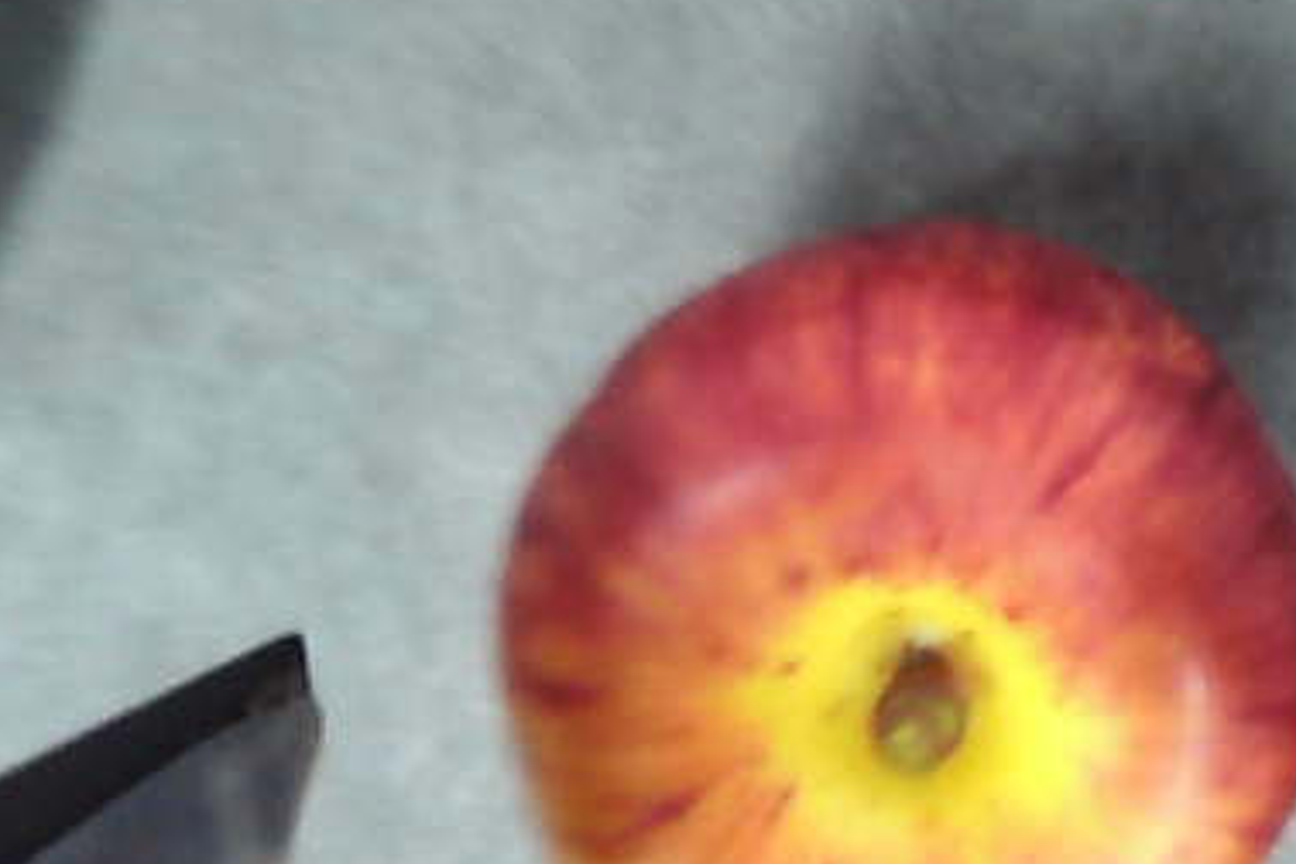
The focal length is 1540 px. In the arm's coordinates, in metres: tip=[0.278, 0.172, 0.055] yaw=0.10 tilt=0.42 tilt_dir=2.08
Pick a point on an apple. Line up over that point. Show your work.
Apple: at (913, 642)
Where the gripper would land: (869, 680)
Error right in the picture ≈ 0.006 m
Error up in the picture ≈ 0.005 m
Picture right, in the arm's axes = (cos(yaw), sin(yaw)) = (cos(0.10), sin(0.10)) = (0.995, 0.100)
Picture up, in the arm's axes = (-sin(yaw), cos(yaw)) = (-0.100, 0.995)
Move = error right · picture right + error up · picture up = 0.006 · (0.995, 0.100) + 0.005 · (-0.100, 0.995) = (0.005, 0.006) m
New position = tip + move = (0.278, 0.172) + (0.005, 0.006) = (0.283, 0.178) m
Distance to move = √(0.005² + 0.006²) = 0.008 m
Lined up to begin with (within 0.02 m)? 0.008 < 0.02, so yes
